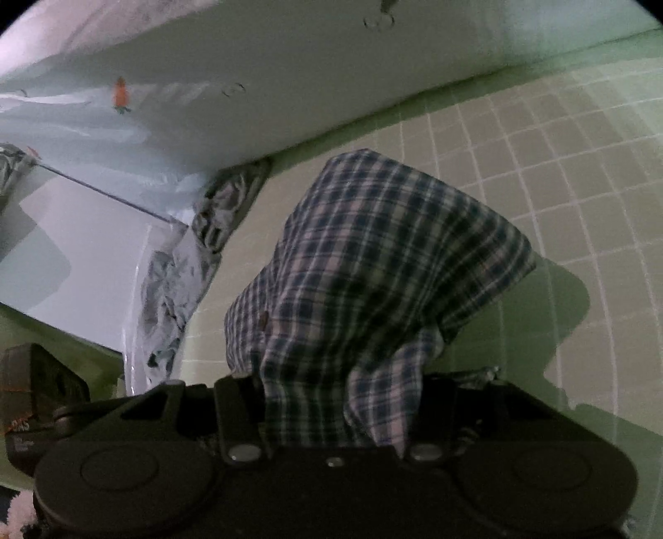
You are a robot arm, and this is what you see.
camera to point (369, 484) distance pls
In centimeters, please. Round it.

Approx. 5 centimeters.

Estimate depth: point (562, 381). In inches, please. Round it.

Approx. 6 inches.

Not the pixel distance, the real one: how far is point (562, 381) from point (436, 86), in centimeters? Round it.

Approx. 35 centimeters.

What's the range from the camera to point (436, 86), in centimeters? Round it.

Approx. 31 centimeters.

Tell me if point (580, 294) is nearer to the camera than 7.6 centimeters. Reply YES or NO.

NO.

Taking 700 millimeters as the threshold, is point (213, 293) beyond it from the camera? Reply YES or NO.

NO.

